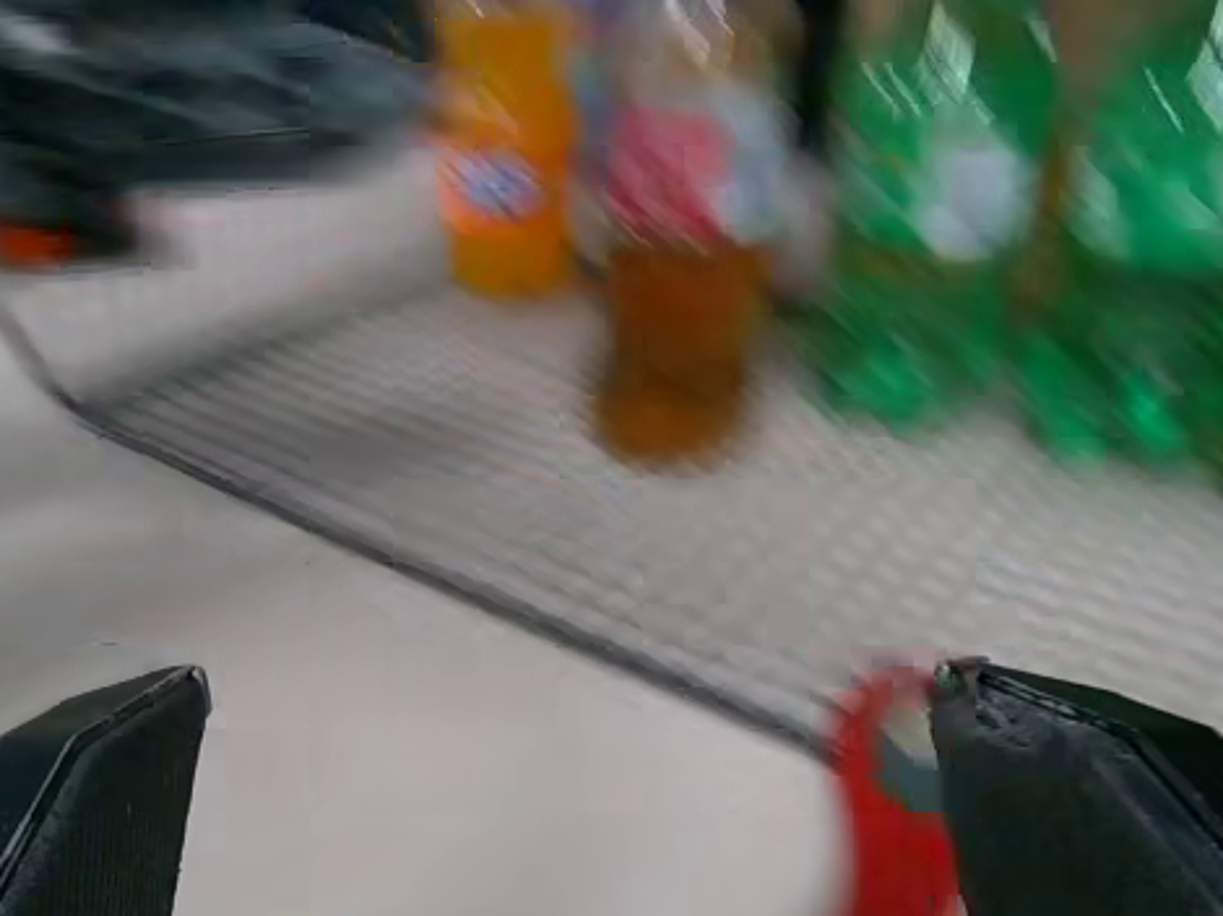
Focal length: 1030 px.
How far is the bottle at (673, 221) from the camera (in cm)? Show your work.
Actual size ≈ 4.8 cm
Endpoints: (610, 217), (777, 228)
Size in pixels = √((777 − 610)² + (228 − 217)²) = 167 px
Distance = focal length × actual size / size in pixels = 1030 × 4.8 / 167 = 29.6 cm
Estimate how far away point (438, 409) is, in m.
0.38
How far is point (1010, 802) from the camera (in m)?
0.08
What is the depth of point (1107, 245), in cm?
29.3
